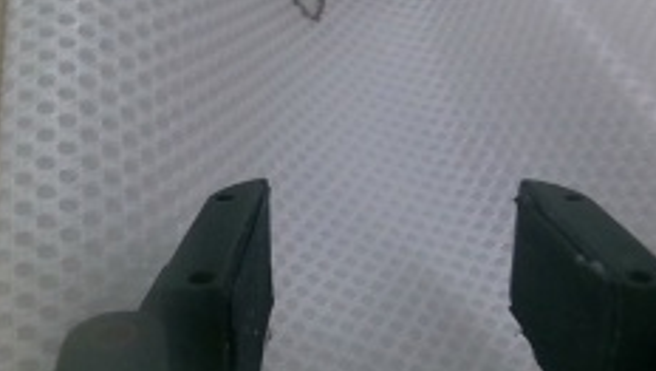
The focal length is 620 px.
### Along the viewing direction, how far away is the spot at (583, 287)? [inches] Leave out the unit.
3.0

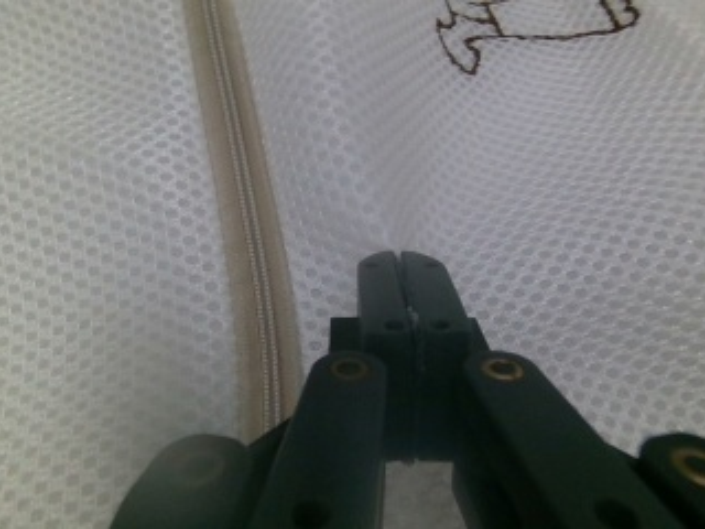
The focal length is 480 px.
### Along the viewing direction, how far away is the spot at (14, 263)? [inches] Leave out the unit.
4.0

